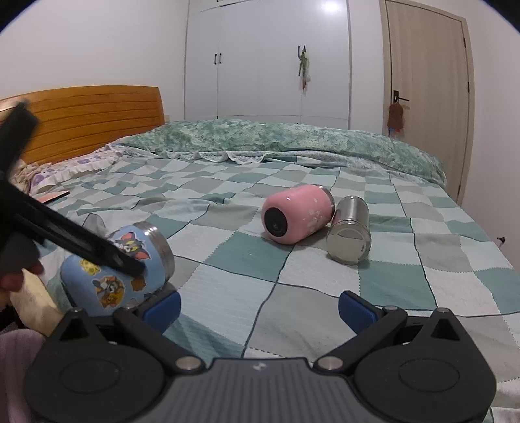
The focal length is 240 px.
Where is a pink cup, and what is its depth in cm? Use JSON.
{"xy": [297, 213], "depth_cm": 34.2}
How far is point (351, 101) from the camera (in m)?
1.775
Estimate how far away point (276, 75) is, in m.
1.895
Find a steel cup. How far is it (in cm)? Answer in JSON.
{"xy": [349, 234], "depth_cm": 30.4}
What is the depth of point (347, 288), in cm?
26.8
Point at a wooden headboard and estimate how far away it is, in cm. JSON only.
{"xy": [84, 120], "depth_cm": 122.6}
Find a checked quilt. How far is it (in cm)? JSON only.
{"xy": [325, 286], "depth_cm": 27.2}
